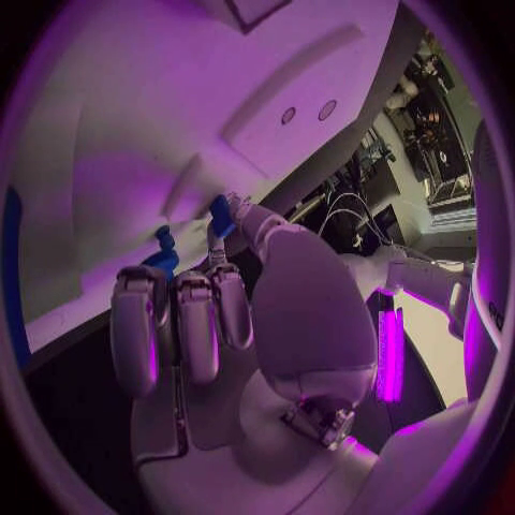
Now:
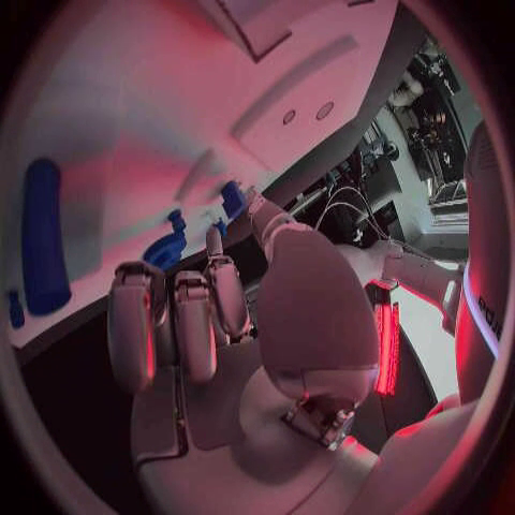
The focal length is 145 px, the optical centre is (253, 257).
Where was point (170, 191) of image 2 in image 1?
[153, 206]
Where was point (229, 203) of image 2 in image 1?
[223, 215]
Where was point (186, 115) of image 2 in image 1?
[162, 114]
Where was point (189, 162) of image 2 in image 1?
[173, 172]
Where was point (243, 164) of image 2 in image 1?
[237, 172]
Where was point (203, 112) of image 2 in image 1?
[184, 109]
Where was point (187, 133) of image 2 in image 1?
[166, 137]
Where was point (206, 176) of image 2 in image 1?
[194, 187]
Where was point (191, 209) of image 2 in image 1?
[180, 225]
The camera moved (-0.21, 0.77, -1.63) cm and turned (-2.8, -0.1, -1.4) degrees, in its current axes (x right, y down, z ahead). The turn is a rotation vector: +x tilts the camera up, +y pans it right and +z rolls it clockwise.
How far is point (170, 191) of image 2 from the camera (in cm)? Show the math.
In image 1: (153, 206)
Lens distortion: too large to triangulate
Depth ≈ 10.0 cm
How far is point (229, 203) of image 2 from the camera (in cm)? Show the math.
In image 1: (223, 215)
Lens distortion: too large to triangulate
Depth ≈ 13.7 cm
